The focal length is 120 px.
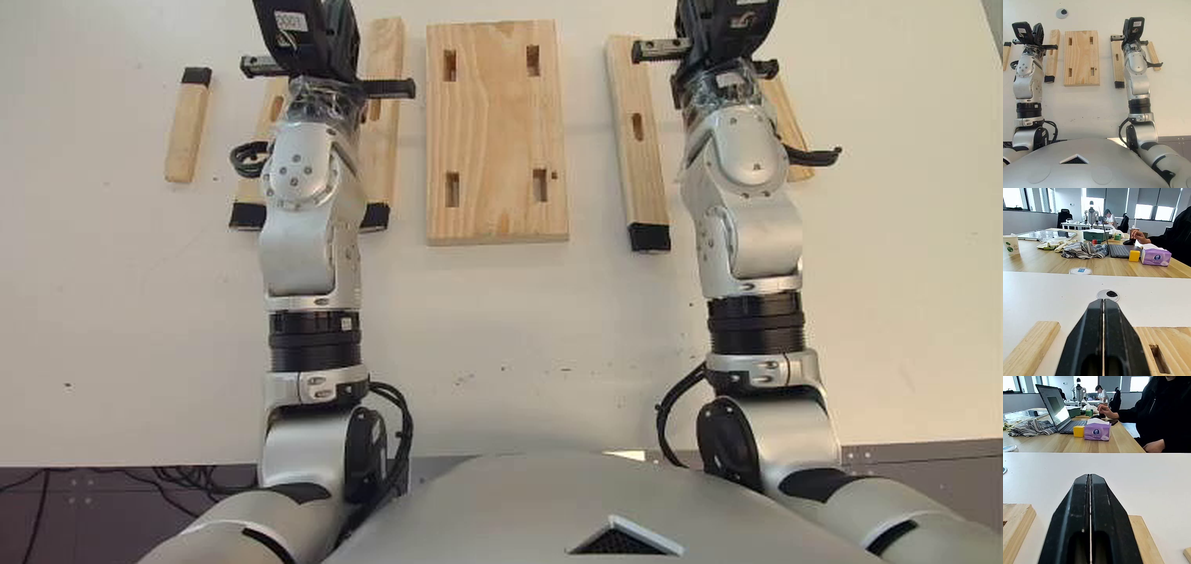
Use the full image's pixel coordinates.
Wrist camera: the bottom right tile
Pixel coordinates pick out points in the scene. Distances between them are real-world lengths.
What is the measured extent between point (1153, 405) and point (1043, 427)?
720 mm

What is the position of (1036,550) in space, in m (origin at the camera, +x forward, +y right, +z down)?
(0.151, -0.080, 0.106)

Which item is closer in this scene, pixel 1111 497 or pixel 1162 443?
pixel 1111 497

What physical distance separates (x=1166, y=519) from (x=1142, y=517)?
0.122ft

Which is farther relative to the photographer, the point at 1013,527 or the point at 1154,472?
the point at 1154,472

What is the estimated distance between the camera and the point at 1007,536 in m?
0.14

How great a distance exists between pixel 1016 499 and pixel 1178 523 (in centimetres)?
29.1

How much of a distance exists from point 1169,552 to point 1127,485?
0.14 metres

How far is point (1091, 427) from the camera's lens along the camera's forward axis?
1.822ft

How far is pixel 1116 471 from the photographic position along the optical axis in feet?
1.08

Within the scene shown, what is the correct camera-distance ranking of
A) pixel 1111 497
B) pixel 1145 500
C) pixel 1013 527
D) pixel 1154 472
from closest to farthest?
pixel 1111 497, pixel 1013 527, pixel 1145 500, pixel 1154 472

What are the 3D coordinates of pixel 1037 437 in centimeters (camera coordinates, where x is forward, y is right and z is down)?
(61.1, -31.0, -17.0)

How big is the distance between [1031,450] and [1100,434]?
30.3 cm

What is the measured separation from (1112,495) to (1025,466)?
34.3 cm

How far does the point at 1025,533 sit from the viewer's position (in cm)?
16.4

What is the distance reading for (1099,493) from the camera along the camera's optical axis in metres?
0.07

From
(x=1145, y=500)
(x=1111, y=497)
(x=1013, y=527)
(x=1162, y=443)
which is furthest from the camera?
(x=1162, y=443)

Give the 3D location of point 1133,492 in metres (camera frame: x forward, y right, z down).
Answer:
(0.262, 0.077, 0.047)

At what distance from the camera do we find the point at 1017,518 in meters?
0.16

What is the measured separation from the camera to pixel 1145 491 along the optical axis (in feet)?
0.87

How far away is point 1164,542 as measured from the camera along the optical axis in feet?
0.56

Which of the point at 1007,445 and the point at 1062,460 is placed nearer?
the point at 1062,460

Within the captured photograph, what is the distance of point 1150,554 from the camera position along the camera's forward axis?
0.457 feet
